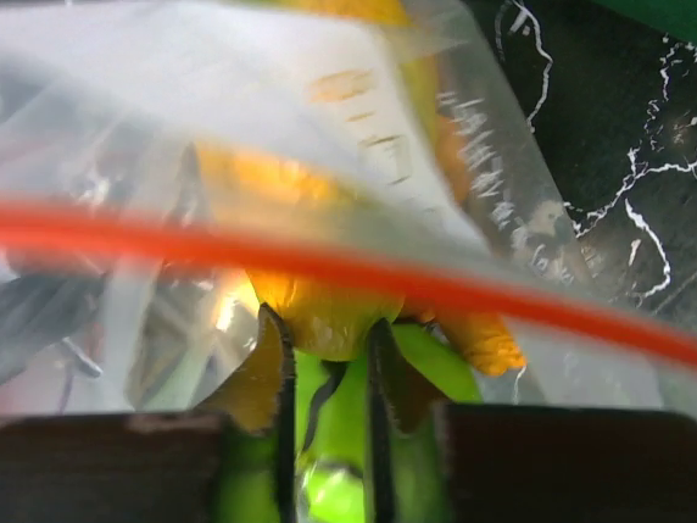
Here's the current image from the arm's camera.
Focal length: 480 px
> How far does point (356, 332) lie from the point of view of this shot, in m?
0.130 metres
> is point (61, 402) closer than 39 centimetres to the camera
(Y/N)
N
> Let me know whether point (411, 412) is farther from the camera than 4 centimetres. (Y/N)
Y
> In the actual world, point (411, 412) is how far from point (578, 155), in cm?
15.4 centimetres
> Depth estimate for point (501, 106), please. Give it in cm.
19.6 centimetres
